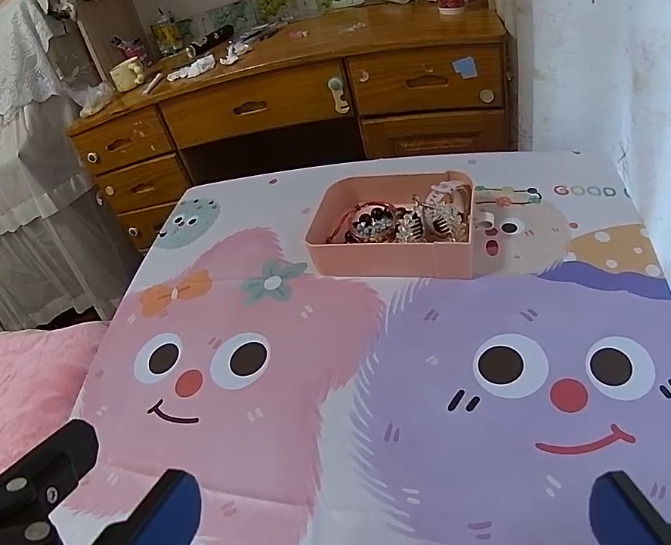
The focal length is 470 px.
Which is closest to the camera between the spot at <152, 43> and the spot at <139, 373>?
the spot at <139, 373>
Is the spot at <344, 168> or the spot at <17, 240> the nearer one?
the spot at <344, 168>
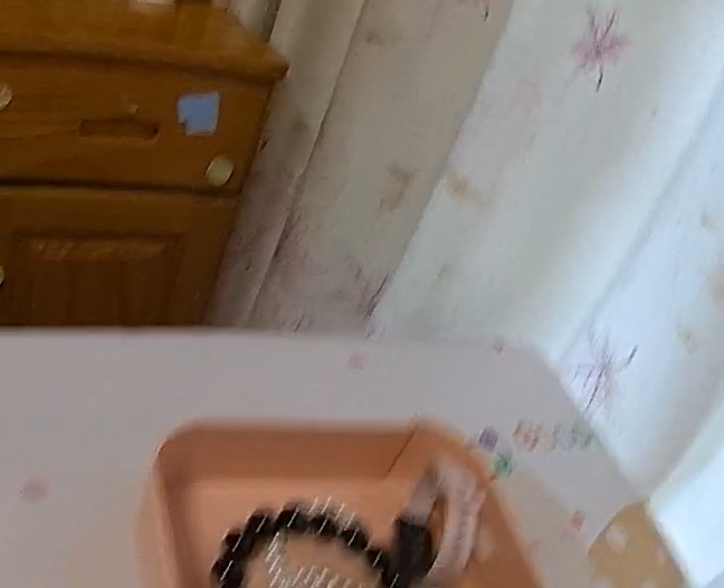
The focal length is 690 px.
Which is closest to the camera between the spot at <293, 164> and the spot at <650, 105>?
the spot at <650, 105>
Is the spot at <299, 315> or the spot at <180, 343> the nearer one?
the spot at <180, 343>
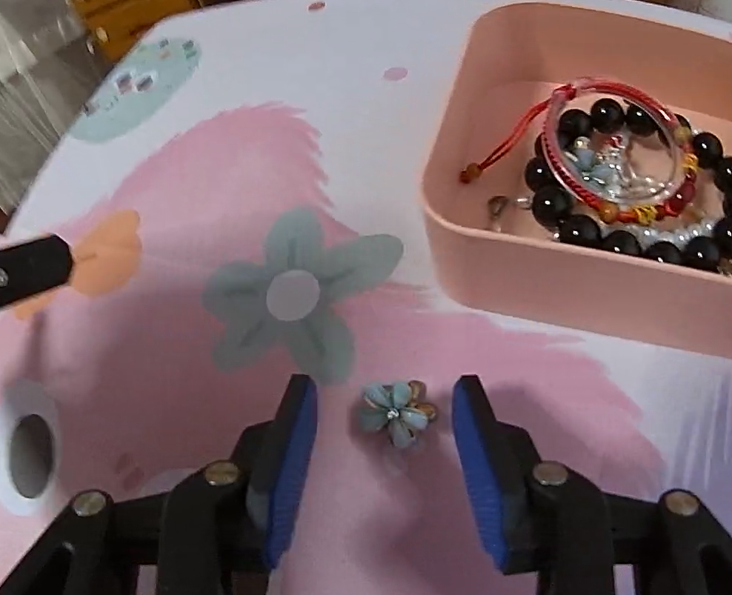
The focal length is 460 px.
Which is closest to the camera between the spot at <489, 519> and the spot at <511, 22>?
the spot at <489, 519>
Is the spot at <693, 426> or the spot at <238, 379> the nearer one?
the spot at <693, 426>
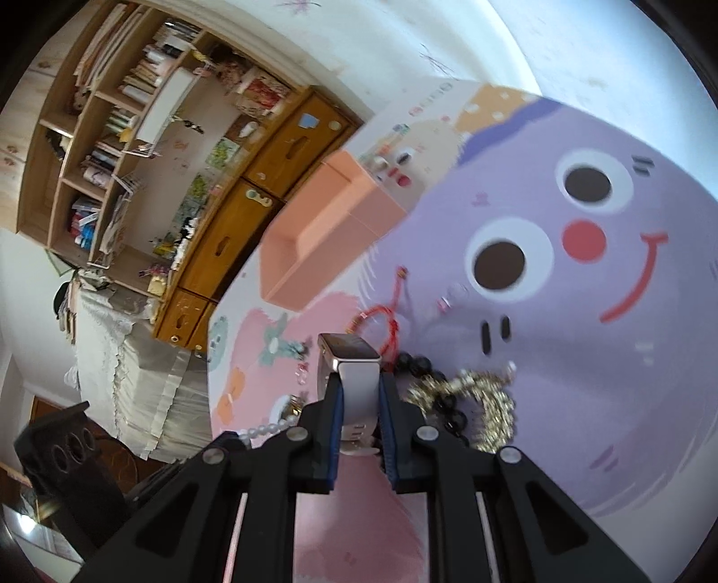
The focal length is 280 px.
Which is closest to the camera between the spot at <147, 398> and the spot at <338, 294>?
the spot at <338, 294>
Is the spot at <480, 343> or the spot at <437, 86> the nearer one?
the spot at <480, 343>
